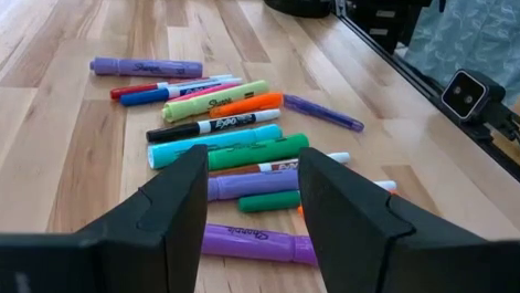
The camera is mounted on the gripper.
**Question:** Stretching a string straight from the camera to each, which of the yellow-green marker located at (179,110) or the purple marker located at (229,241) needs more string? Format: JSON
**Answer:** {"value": "the yellow-green marker"}

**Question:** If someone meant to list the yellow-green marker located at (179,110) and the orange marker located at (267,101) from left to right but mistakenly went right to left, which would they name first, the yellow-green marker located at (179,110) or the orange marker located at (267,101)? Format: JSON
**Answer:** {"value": "the orange marker"}

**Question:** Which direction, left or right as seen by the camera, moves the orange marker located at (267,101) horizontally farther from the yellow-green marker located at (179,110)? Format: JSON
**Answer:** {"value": "right"}

